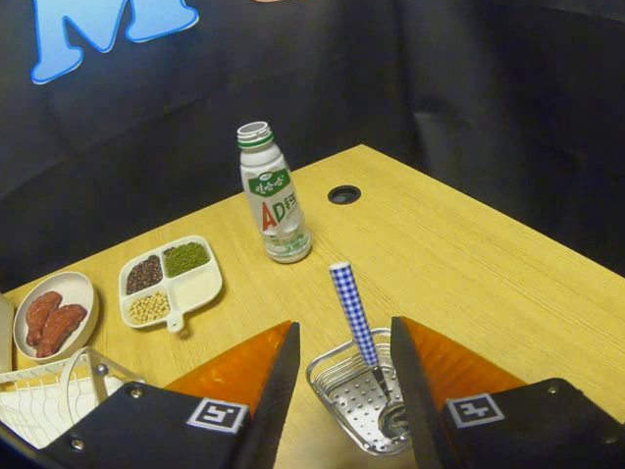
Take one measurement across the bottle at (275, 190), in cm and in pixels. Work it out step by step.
Actual size ≈ 5.2 cm
Edge pixels: (248, 200), (293, 185)
Size in the image = sqrt((293 - 248)^2 + (200 - 185)^2) = 47 px
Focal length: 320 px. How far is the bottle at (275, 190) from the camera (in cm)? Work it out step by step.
Distance = focal length * actual size / size in the image = 320 * 5.2 / 47 = 35.4 cm
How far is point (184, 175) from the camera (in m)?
0.615
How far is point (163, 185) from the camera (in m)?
0.594
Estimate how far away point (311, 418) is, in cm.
21.7
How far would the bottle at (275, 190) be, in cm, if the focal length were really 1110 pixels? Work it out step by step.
Distance = focal length * actual size / size in the image = 1110 * 5.2 / 47 = 122.8 cm
